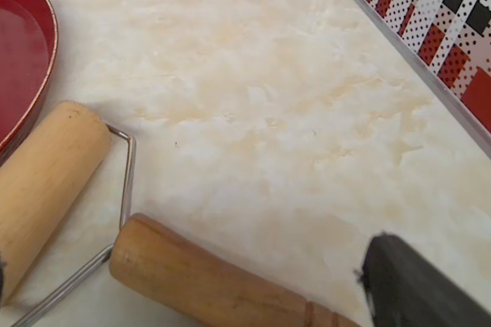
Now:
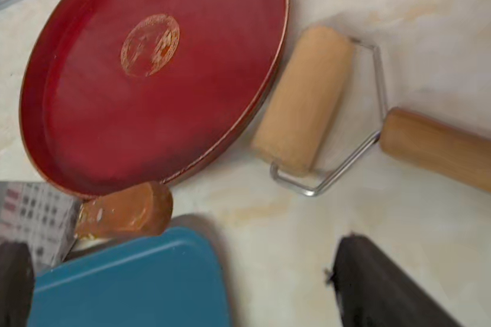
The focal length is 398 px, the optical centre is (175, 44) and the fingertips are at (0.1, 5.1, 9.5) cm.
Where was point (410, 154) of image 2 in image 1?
[141, 278]
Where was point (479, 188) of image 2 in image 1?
out of view
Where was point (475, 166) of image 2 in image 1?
[210, 297]
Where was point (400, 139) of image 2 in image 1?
[134, 257]
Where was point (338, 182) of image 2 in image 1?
[41, 320]
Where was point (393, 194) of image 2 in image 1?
out of view
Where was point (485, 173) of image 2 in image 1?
[220, 307]
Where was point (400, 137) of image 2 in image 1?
[134, 254]
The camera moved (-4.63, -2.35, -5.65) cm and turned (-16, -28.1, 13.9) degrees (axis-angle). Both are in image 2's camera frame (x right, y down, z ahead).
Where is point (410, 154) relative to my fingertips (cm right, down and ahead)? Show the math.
In image 1: (141, 278)
Lens distortion: small, but non-square pixels can throw off triangulation
Depth ~ 22.6 cm
Right of the camera ~ 13.3 cm
Down from the camera ~ 5.8 cm
From the fingertips = (right, down, depth) - fingertips = (13.3, 5.8, 22.6) - (0.1, 5.1, 9.5) = (13.2, 0.7, 13.1) cm
Would closing now pinch that exact spot? no
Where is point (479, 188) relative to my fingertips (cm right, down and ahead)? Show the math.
In image 1: out of view, so can't triangulate
Depth ~ 20.9 cm
Right of the camera ~ 16.0 cm
Down from the camera ~ 7.1 cm
From the fingertips = (right, down, depth) - fingertips = (16.0, 7.1, 20.9) - (0.1, 5.1, 9.5) = (15.9, 2.0, 11.4) cm
Would closing now pinch that exact spot? no
